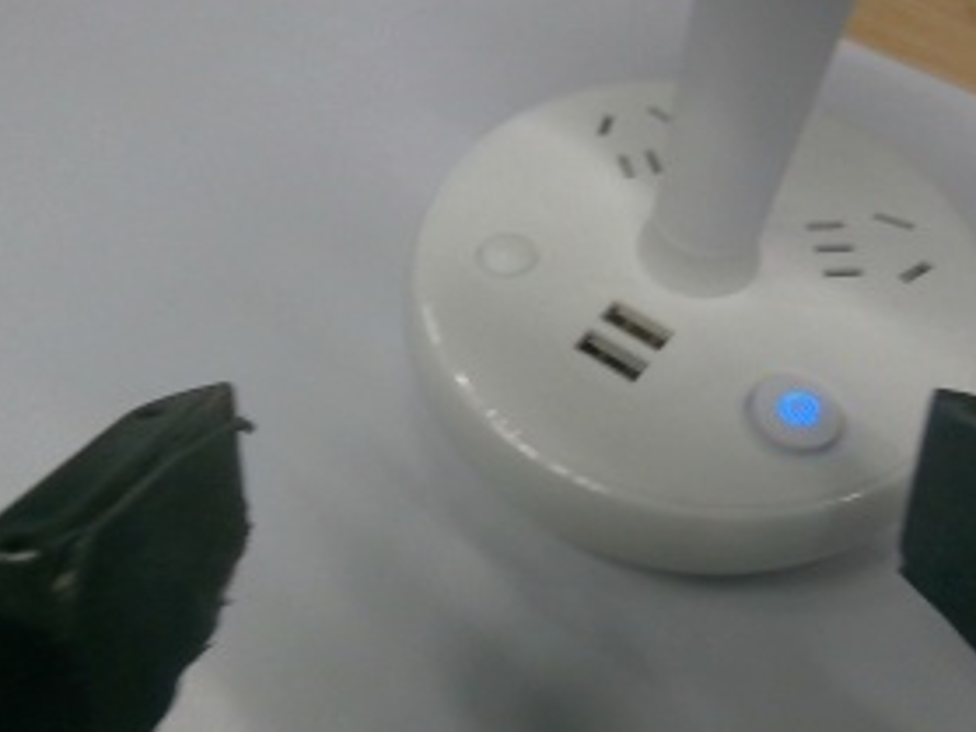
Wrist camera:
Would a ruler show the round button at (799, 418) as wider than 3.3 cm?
no
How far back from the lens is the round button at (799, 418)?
0.132 m
